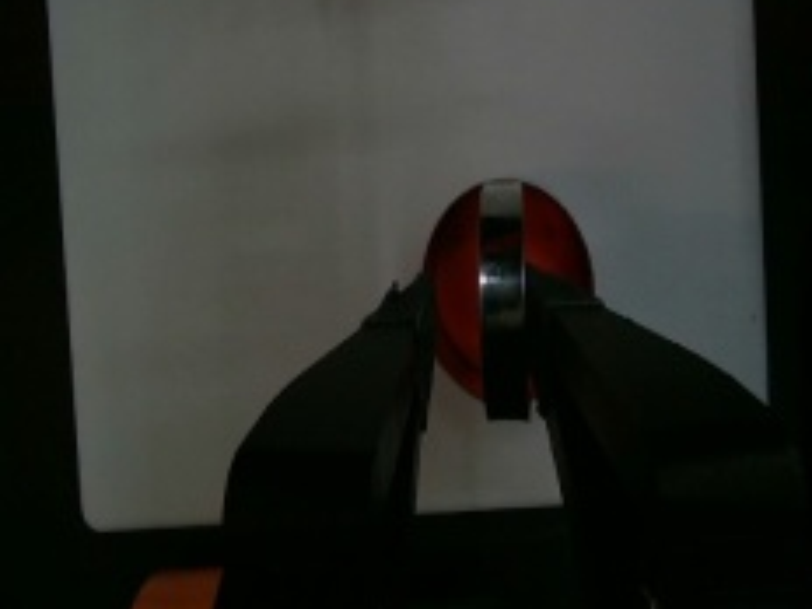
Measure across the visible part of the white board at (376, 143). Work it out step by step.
Actual size ≈ 27.7 cm
Endpoints: (60, 156), (753, 129)
Size in the image = √((753 - 60)² + (156 - 129)²) = 694 px
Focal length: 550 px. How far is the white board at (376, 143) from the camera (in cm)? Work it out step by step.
Distance from the camera = focal length × actual size / size in the image = 550 × 27.7 / 694 = 22.0 cm
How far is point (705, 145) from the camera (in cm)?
21.1
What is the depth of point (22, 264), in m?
0.227
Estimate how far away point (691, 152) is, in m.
0.211
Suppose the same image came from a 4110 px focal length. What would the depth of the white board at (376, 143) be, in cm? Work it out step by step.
Distance from the camera = focal length × actual size / size in the image = 4110 × 27.7 / 694 = 164.0 cm
